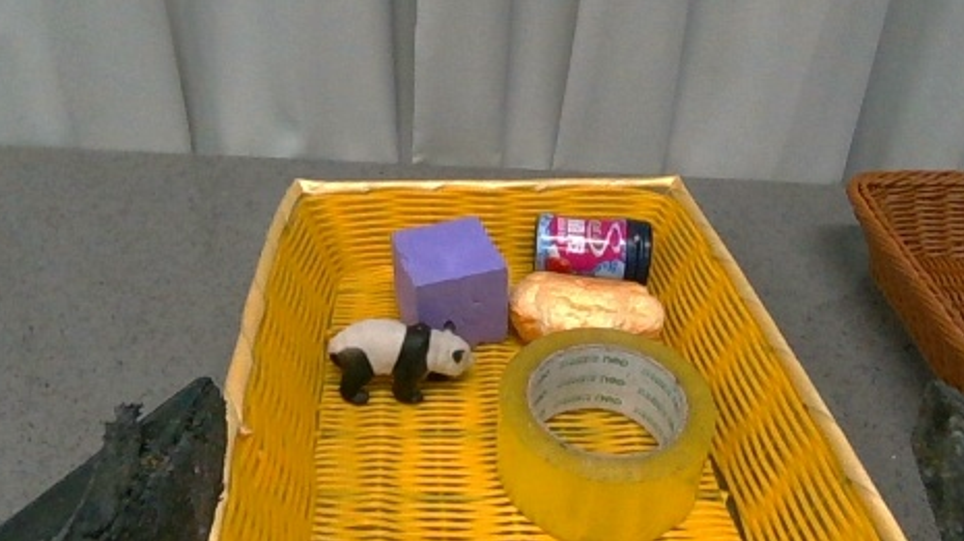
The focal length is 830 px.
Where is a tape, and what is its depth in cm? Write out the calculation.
Position in the image: (591, 498)
Edge pixels: (498, 437), (712, 437)
Span in the image = 712 - 498 = 214 px
Real span ≈ 10.4 cm
Depth = focal length * real span / span in the image = 830 * 10.4 / 214 = 40.3 cm
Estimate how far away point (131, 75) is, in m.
0.697
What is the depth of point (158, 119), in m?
0.720
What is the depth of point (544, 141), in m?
0.739
